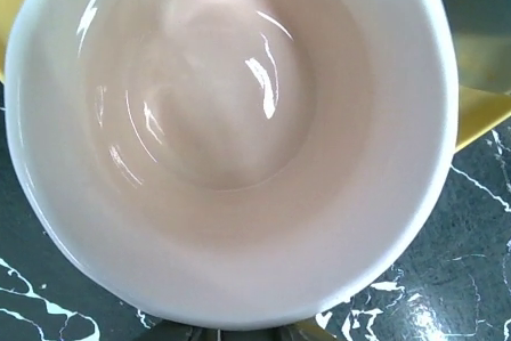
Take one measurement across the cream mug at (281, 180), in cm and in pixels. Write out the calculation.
True span ≈ 8.5 cm
Edges: (19, 180), (444, 180)
Apparent span = 444 - 19 = 425 px
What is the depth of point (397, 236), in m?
0.095
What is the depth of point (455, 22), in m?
0.111
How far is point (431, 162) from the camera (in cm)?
9.1
